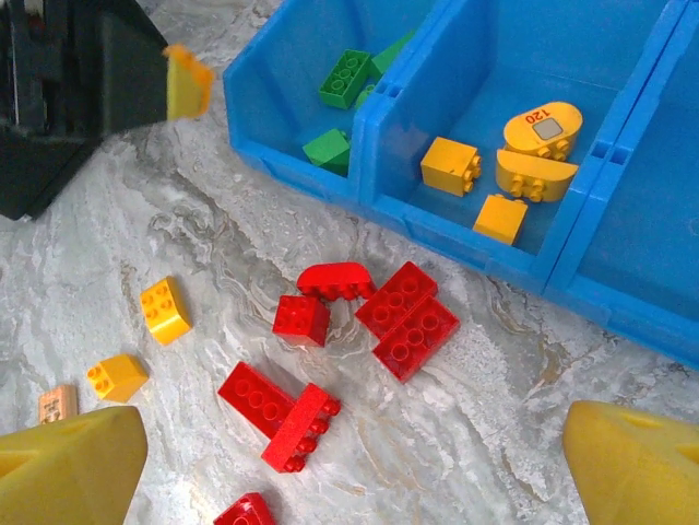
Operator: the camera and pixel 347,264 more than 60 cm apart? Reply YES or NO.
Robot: NO
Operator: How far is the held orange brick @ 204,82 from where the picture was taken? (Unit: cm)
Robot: 28.2 cm
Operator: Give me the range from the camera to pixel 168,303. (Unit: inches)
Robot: 15.5 in
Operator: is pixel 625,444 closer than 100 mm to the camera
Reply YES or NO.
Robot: YES
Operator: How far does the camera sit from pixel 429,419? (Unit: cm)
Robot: 31.6 cm
